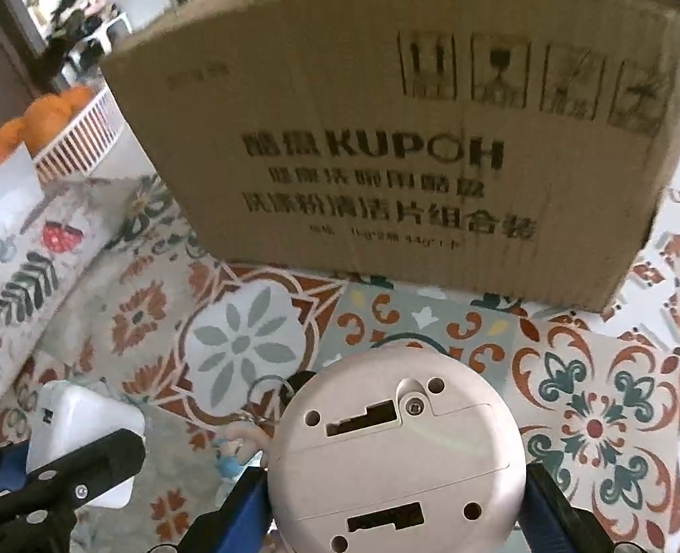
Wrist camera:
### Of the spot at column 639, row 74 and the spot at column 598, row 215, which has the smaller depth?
The spot at column 639, row 74.

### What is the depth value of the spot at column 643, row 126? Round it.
Approximately 10 cm.

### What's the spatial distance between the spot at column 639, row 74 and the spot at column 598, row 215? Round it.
Approximately 6 cm.

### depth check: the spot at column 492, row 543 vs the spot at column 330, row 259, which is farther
The spot at column 330, row 259.

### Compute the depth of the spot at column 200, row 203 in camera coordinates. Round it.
Approximately 21 cm.

